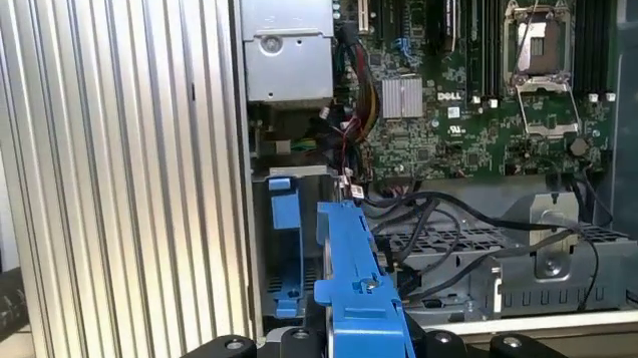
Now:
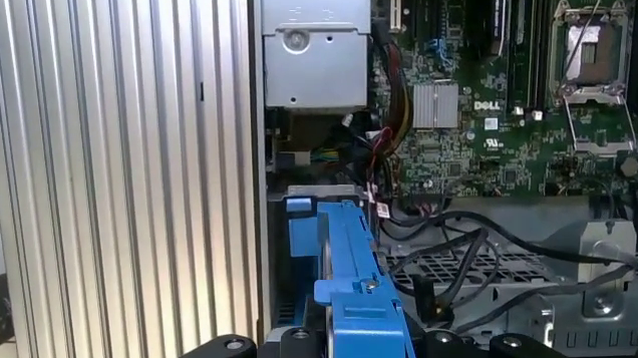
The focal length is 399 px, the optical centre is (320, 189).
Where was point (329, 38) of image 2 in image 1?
[299, 42]
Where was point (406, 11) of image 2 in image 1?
[373, 14]
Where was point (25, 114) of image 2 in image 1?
[32, 118]
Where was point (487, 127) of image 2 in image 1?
[450, 116]
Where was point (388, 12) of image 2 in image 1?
[357, 16]
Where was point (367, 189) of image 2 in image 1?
[342, 172]
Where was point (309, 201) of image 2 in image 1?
[288, 180]
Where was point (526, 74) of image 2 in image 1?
[482, 67]
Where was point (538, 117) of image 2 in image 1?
[493, 105]
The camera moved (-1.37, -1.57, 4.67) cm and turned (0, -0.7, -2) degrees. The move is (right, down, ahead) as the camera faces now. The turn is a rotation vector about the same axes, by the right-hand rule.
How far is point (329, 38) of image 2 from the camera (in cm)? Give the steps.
Same point in image 1: (299, 42)
Lens distortion: small
Corrected for the turn = (299, 42) rotated by (0, 0.7, 2) degrees = (309, 42)
Parallax in x = 309 - 329 = -20 px
Pixels from centre = 309 - 320 = -11 px
Depth = (focal length * move right - pixels from centre * move ahead) / parallax = (399 * (-1.37) - (-11) * 4.67) / (-20) = (-546.63 - (-51.37)) / (-20) = -495.26 / (-20) = 24.8 cm
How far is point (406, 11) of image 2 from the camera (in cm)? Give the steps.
Same point in image 1: (373, 14)
Lens distortion: small
Corrected for the turn = (373, 14) rotated by (0, 0.7, 2) degrees = (384, 16)
Parallax in x = 384 - 406 = -22 px
Pixels from centre = 384 - 320 = 64 px
Depth = (focal length * move right - pixels from centre * move ahead) / parallax = (399 * (-1.37) - 64 * 4.67) / (-22) = (-546.63 - 298.88) / (-22) = -845.51 / (-22) = 38.4 cm
